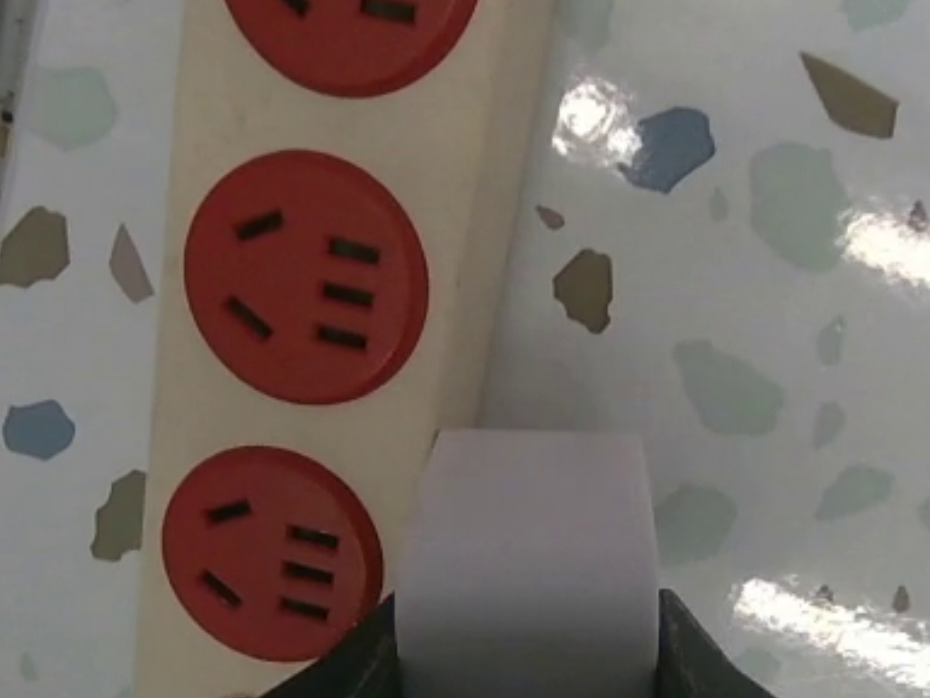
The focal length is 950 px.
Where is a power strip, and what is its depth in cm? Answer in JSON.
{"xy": [369, 3], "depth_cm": 12.6}
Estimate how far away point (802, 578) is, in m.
0.171
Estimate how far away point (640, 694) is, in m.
0.113
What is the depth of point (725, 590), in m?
0.174
